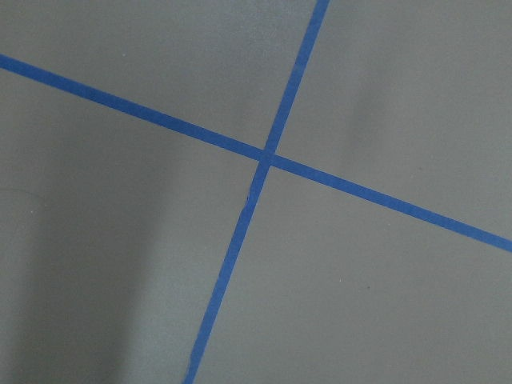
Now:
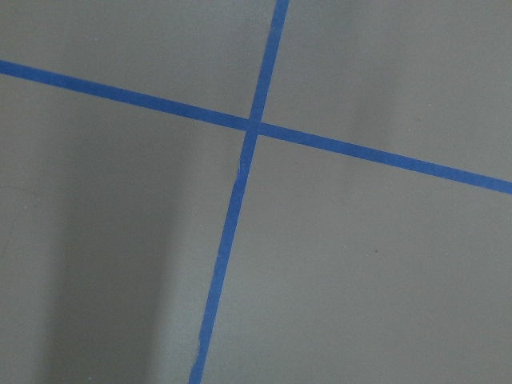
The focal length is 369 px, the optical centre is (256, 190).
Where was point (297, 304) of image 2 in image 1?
[288, 332]
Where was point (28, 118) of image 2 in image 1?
[46, 124]
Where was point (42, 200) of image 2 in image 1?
[49, 206]
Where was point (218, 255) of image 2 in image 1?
[218, 278]
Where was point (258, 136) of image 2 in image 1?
[270, 167]
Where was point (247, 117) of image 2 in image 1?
[262, 148]
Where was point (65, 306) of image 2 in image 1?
[59, 315]
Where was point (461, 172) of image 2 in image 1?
[454, 221]
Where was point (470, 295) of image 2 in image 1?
[450, 338]
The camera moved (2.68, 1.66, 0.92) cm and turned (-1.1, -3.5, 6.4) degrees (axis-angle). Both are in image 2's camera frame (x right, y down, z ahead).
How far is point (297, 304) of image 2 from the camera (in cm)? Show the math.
Same point in image 1: (288, 332)
Lens distortion: small
With the camera's turn undone = (288, 332) rotated by (1.1, 3.5, -6.4) degrees = (326, 319)
Parallax in x = 326 − 297 = 29 px
Pixels from centre = 326 − 256 = 70 px
Depth = (focal length × move right − pixels from centre × move ahead) ÷ parallax = (369 × 2.68 − 70 × 0.92) ÷ 29 = (988.92 − 64.4) ÷ 29 = 924.52 ÷ 29 = 31.9 cm
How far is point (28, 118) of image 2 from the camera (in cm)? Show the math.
Same point in image 1: (46, 124)
Lens distortion: small
With the camera's turn undone = (46, 124) rotated by (1.1, 3.5, -6.4) degrees = (68, 141)
Parallax in x = 68 − 28 = 40 px
Pixels from centre = 68 − 256 = -188 px
Depth = (focal length × move right − pixels from centre × move ahead) ÷ parallax = (369 × 2.68 − (-188) × 0.92) ÷ 40 = (988.92 − (-172.96)) ÷ 40 = 1161.88 ÷ 40 = 29.0 cm
